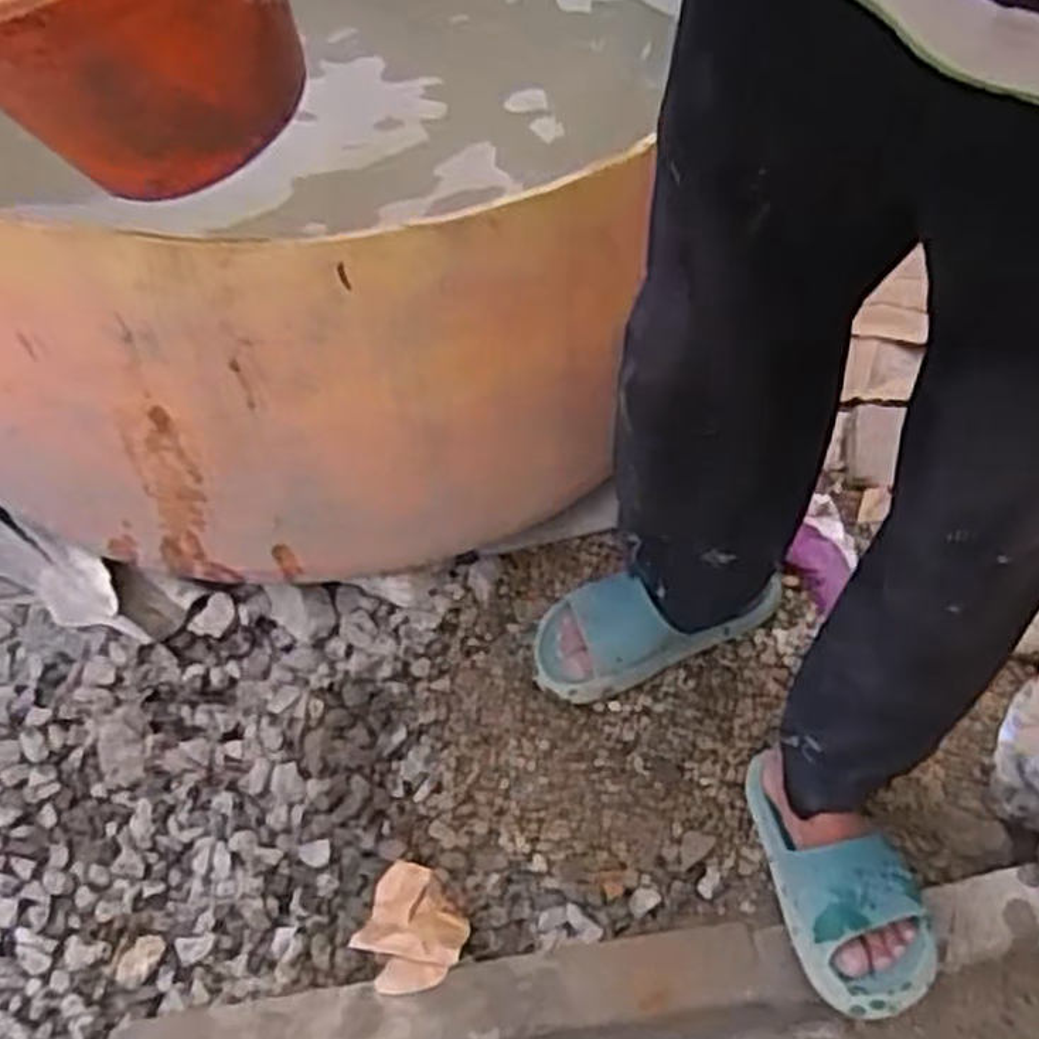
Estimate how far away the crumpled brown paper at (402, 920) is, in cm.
107.5
